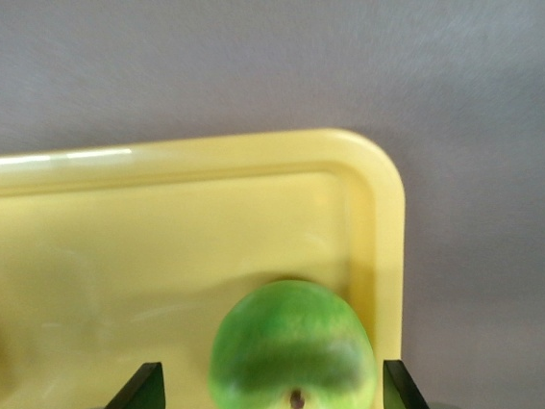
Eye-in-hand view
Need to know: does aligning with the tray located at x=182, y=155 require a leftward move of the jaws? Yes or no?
yes

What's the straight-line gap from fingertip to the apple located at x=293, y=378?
11 millimeters

